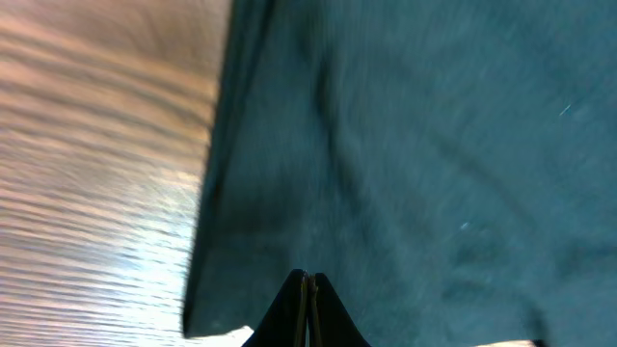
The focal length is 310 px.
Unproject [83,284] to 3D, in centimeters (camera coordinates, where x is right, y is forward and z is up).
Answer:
(-8.6, 11.7, -4.2)

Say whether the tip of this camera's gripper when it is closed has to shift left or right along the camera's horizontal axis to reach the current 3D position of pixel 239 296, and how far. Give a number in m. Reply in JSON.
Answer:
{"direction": "left", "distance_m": 0.029}

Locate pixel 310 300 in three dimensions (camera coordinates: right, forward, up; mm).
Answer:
(0, 77, -31)

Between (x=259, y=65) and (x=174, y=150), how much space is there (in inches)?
1.66

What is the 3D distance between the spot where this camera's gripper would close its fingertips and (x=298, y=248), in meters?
0.038

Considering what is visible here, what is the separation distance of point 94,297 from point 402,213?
0.424ft

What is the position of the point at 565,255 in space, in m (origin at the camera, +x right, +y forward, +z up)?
(0.141, 0.171, -0.045)

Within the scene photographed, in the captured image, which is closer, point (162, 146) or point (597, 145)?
point (162, 146)

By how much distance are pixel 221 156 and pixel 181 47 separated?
0.038 meters

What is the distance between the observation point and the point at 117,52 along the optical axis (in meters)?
0.097

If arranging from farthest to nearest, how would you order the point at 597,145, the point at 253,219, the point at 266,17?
1. the point at 597,145
2. the point at 253,219
3. the point at 266,17

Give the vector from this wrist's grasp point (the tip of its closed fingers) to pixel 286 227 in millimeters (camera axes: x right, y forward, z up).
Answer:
(-9, 34, 12)

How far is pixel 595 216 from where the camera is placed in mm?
165

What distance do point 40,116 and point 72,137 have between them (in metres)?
0.010

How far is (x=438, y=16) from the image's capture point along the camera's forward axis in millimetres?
112

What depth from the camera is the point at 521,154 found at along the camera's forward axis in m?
0.145

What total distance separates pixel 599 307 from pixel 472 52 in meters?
0.175

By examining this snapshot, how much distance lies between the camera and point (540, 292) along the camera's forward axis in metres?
0.174

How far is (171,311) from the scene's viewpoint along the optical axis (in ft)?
0.419

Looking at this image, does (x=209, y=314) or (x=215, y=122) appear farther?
(x=209, y=314)

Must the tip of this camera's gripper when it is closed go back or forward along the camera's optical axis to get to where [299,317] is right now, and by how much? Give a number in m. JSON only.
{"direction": "back", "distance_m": 0.027}

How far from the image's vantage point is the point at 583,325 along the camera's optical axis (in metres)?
0.184

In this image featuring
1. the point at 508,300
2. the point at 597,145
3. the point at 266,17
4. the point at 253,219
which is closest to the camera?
the point at 266,17

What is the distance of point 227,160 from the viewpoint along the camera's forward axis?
0.374 feet

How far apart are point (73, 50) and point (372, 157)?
107 mm

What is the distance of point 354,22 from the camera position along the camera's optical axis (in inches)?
4.20

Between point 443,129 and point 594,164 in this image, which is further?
point 594,164
